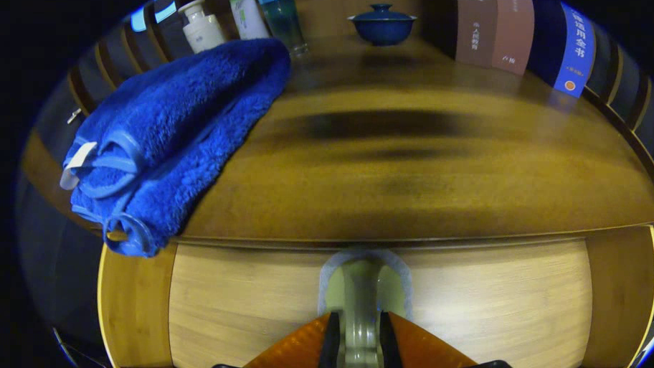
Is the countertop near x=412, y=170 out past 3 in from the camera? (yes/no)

yes

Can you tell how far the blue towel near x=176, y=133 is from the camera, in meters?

0.092 m

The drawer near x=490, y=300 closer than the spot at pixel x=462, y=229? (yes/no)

no

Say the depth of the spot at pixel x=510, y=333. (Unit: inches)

4.5 in

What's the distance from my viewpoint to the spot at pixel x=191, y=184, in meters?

0.102 m

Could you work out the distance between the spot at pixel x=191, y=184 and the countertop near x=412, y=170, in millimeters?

102 mm

